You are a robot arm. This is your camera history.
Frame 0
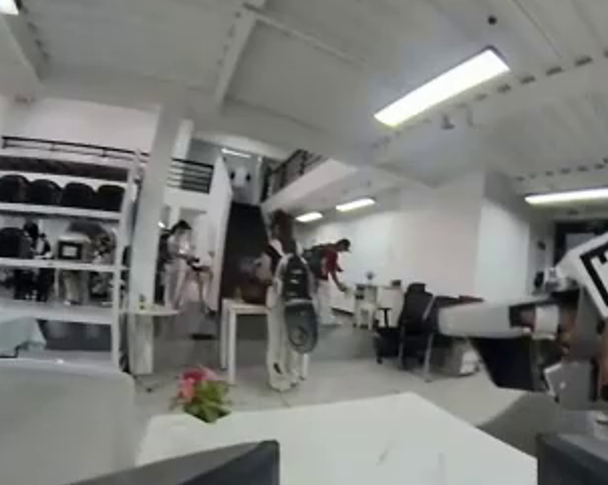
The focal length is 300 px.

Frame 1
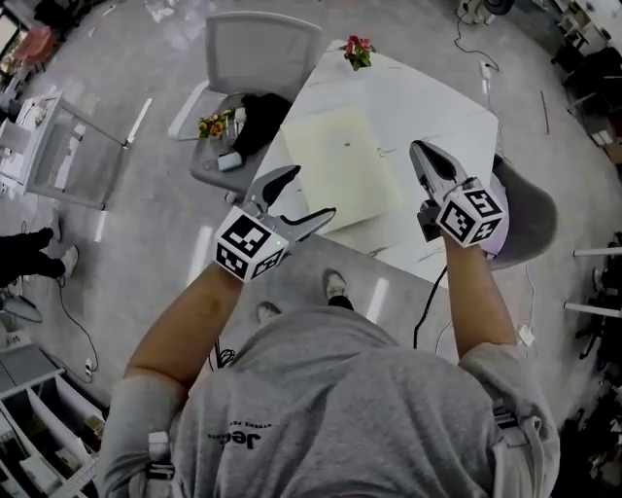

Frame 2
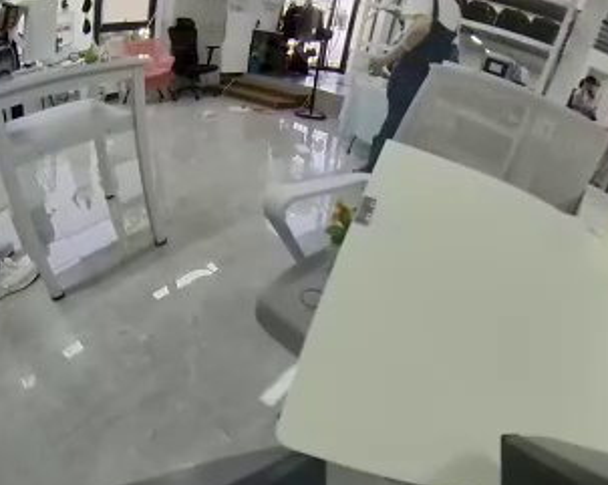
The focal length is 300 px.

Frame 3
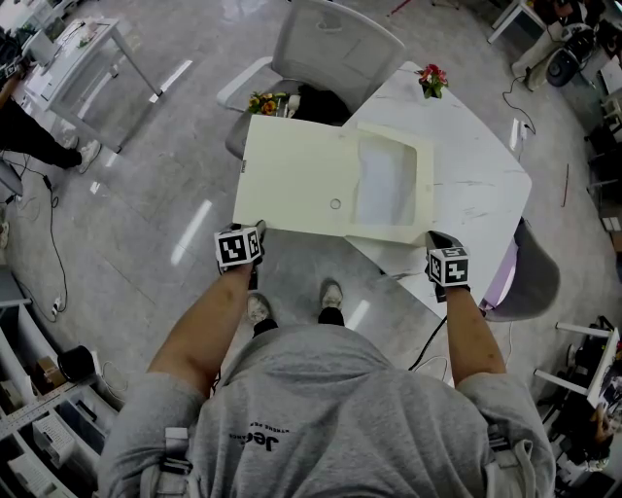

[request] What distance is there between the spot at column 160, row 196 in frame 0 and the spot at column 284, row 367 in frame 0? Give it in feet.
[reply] 7.1 ft
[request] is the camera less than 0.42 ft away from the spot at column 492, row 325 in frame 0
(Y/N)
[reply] N
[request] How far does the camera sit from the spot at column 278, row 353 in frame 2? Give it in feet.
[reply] 3.2 ft or so.
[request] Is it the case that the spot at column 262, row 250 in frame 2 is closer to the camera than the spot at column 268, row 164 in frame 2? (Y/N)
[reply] Y
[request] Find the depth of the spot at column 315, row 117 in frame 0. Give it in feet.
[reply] Maybe 12.0 ft.
